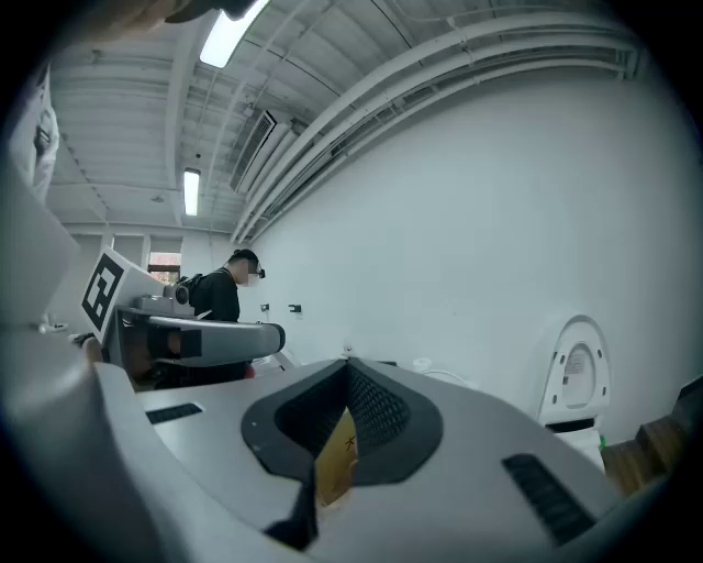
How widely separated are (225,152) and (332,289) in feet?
6.66

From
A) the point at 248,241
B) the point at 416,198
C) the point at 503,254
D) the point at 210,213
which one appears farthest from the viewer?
the point at 248,241

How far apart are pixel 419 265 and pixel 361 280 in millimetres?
487

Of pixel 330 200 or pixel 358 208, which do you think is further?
pixel 330 200

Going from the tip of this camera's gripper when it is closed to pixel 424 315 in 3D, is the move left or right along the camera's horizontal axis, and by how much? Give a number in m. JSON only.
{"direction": "right", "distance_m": 0.477}

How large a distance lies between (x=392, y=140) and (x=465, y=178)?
742mm

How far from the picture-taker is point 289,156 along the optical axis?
1330mm

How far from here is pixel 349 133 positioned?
1.24 m

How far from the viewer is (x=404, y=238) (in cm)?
111.0

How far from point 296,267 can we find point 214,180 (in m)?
1.75

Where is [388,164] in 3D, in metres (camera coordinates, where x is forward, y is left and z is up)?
(1.191, -0.301, 0.950)

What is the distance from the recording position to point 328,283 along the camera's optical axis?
1628 mm

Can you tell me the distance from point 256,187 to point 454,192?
216.8cm

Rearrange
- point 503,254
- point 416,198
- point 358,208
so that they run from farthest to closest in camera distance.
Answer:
point 358,208 > point 416,198 > point 503,254

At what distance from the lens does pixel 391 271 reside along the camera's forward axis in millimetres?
1177

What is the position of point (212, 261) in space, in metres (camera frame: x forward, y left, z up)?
(2.796, 2.834, 0.381)

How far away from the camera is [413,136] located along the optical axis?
1.03 m

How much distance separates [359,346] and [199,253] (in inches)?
139.81

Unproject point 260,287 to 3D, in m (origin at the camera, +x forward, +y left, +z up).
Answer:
(2.887, 1.702, -0.145)

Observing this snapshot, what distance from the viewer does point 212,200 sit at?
6.913 ft

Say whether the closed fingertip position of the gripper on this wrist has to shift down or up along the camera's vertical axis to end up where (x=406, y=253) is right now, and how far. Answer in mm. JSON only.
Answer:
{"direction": "up", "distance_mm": 234}

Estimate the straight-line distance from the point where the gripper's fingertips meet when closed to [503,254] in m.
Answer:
1.04

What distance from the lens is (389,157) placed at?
118.2cm

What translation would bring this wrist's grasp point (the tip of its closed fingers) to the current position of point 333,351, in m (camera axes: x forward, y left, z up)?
(1.467, 0.176, -0.659)

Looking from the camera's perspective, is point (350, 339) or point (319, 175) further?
point (319, 175)

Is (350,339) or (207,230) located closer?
(350,339)

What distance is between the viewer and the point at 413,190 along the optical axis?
1.06m
